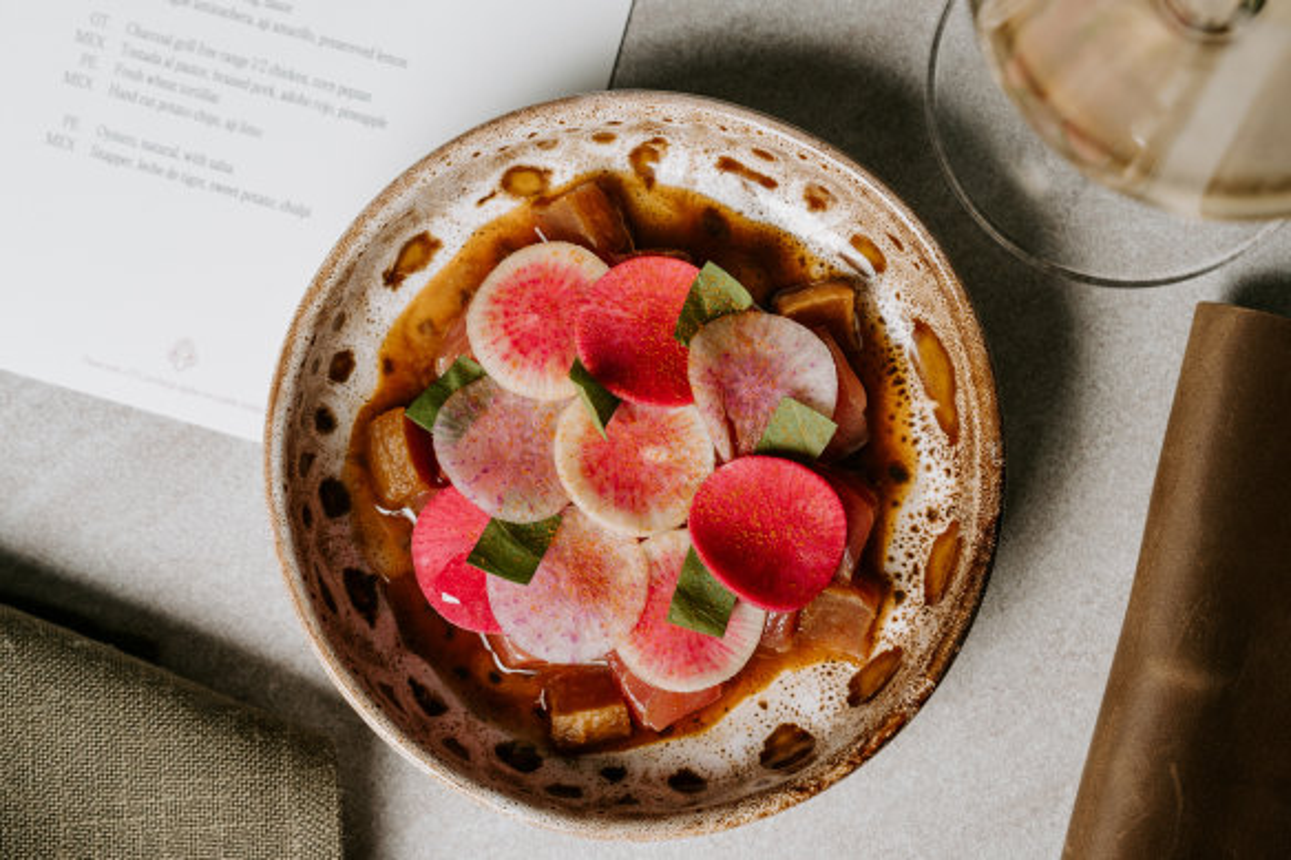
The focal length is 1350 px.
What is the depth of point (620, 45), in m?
0.350
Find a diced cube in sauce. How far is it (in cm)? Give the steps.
Location: (659, 699)
Endpoints: (620, 688), (710, 704)
Apparent size = √((710 − 620)² + (704 − 688)²) = 91 px
Physical size ≈ 2.2 cm
Distance = focal length × physical size ÷ apparent size = 1350 × 2.2 ÷ 91 = 32.6 cm
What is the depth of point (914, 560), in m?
0.330
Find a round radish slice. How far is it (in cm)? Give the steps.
Location: (768, 531)
Endpoints: (706, 480), (827, 580)
Apparent size = √((827 − 706)² + (580 − 480)²) = 157 px
Physical size ≈ 3.6 cm
Distance = focal length × physical size ÷ apparent size = 1350 × 3.6 ÷ 157 = 31.0 cm
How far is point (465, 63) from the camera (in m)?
0.356
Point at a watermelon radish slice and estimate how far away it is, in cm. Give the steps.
Location: (681, 644)
Endpoints: (644, 542), (710, 686)
Apparent size = √((710 − 644)² + (686 − 542)²) = 158 px
Physical size ≈ 3.7 cm
Distance = focal length × physical size ÷ apparent size = 1350 × 3.7 ÷ 158 = 31.6 cm
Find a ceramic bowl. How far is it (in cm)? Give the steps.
Location: (790, 701)
Endpoints: (544, 105), (737, 821)
Apparent size = √((737 − 544)² + (821 − 105)²) = 742 px
Physical size ≈ 17.9 cm
Distance = focal length × physical size ÷ apparent size = 1350 × 17.9 ÷ 742 = 32.6 cm
